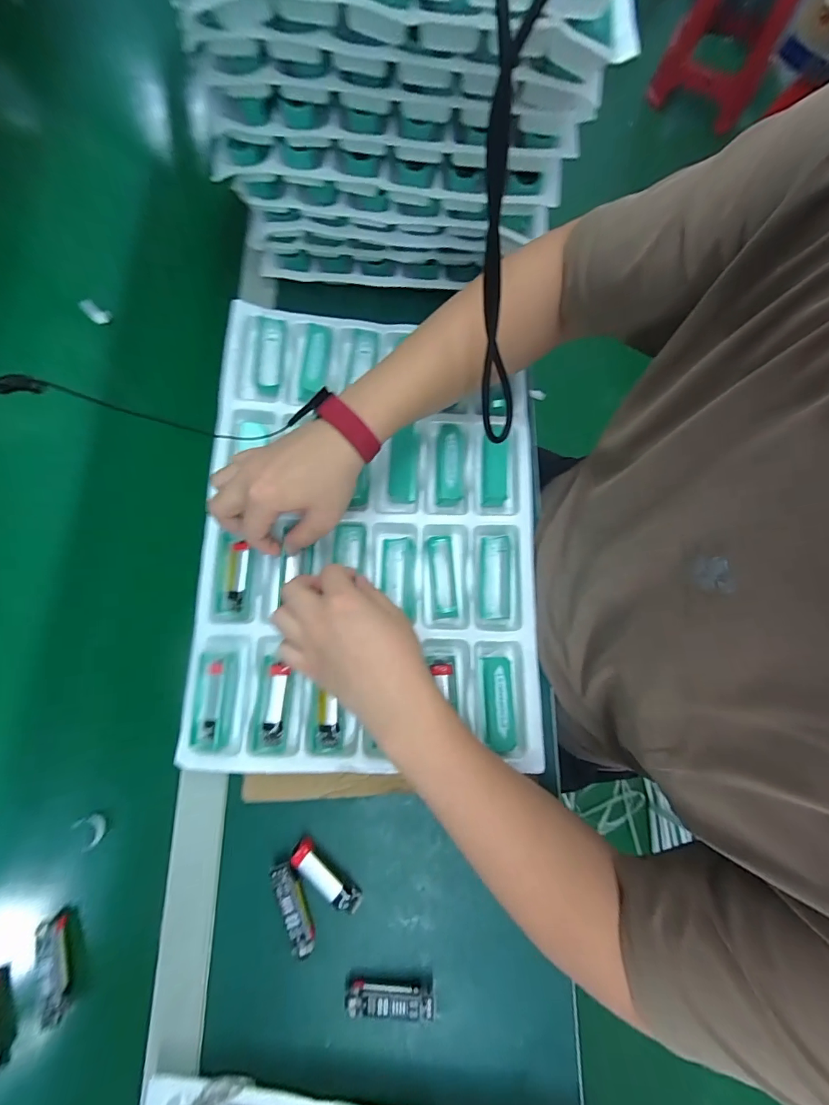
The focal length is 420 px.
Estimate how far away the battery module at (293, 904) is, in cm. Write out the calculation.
Endpoints: (278, 861), (307, 957)
Physical size ~ 8.1 cm
Size in pixels = sqrt((307 - 278)**2 + (957 - 861)**2) = 100 px
Depth = focal length * physical size / size in pixels = 420 * 8.1 / 100 = 34.0 cm
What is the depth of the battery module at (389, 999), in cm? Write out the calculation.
Endpoints: (344, 998), (434, 999)
Physical size ~ 7.1 cm
Size in pixels = sqrt((434 - 344)**2 + (999 - 998)**2) = 90 px
Depth = focal length * physical size / size in pixels = 420 * 7.1 / 90 = 33.1 cm
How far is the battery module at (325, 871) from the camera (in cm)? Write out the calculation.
Endpoints: (295, 847), (356, 909)
Physical size ~ 7.2 cm
Size in pixels = sqrt((356 - 295)**2 + (909 - 847)**2) = 87 px
Depth = focal length * physical size / size in pixels = 420 * 7.2 / 87 = 34.8 cm
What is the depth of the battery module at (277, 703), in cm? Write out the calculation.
Endpoints: (280, 662), (270, 744)
Physical size ~ 7.3 cm
Size in pixels = sqrt((280 - 270)**2 + (744 - 662)**2) = 83 px
Depth = focal length * physical size / size in pixels = 420 * 7.3 / 83 = 36.9 cm
